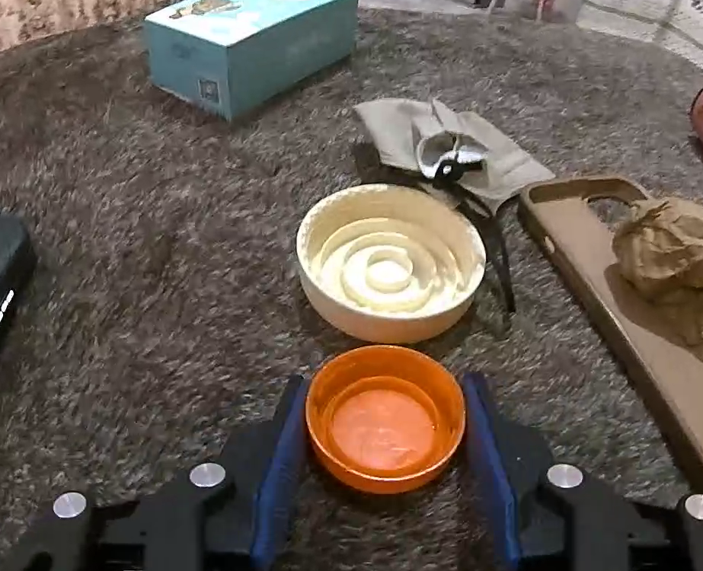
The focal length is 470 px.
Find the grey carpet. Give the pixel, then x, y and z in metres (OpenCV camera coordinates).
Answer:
(170, 260), at (-0.066, -0.009, 0.164)

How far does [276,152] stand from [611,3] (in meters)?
2.115

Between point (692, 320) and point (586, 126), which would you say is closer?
point (692, 320)

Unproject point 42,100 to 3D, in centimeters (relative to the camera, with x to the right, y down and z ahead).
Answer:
(-20.0, -11.5, 23.5)

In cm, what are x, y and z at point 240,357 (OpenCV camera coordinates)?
(-3.4, 2.2, 13.9)

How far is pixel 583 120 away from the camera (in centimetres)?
25.2

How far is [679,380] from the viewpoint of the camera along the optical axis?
0.442ft

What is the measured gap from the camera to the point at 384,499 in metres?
0.112

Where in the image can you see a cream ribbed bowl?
[390,273]

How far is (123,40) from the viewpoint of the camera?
11.30 inches

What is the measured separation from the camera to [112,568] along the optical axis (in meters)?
0.065

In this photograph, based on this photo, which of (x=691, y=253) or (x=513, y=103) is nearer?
(x=691, y=253)

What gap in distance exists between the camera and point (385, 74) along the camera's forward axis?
26.6cm

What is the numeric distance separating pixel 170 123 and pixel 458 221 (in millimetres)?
159

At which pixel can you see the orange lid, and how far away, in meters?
(386, 429), 0.119 meters

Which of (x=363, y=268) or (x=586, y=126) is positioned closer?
(x=363, y=268)

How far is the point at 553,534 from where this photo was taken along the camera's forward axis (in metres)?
0.065

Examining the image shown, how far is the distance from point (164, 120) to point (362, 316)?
16.7cm

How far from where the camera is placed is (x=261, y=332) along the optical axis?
0.480 feet
